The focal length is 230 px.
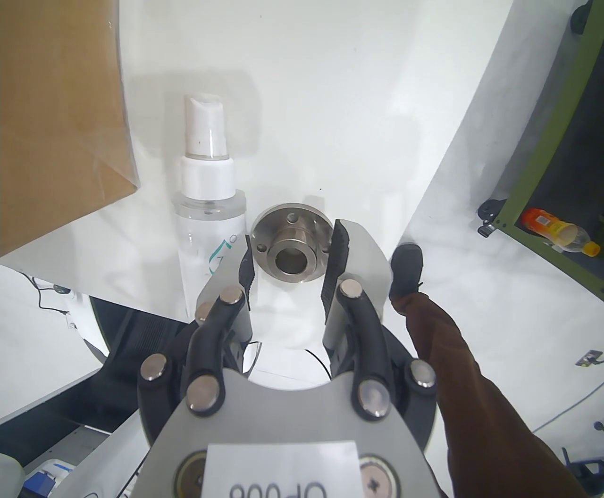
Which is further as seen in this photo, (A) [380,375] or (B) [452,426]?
(B) [452,426]

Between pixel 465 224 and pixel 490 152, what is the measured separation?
24.6cm

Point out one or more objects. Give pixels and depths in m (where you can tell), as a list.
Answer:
- clear spray bottle (208,187)
- orange bottle (555,228)
- metal flange (288,242): 0.123 m

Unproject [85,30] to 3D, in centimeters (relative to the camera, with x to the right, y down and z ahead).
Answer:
(-8.9, -9.4, 8.8)

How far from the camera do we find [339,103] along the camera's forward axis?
0.365ft

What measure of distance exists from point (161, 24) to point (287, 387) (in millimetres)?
1515

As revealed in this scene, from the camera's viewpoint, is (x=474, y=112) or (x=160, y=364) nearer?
(x=160, y=364)

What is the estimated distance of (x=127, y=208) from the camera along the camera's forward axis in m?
0.157

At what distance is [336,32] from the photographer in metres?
0.097

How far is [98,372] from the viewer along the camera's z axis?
22.24 inches

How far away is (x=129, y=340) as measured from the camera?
61.0cm

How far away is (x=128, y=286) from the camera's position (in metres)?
0.194

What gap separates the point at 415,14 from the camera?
9.0 centimetres

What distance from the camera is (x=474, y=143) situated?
25.18 inches

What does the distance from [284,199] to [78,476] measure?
0.521 meters

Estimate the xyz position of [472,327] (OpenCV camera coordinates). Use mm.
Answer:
(836, 385, 972)

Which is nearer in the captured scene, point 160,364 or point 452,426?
point 160,364

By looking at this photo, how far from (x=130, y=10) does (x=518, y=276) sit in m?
1.256
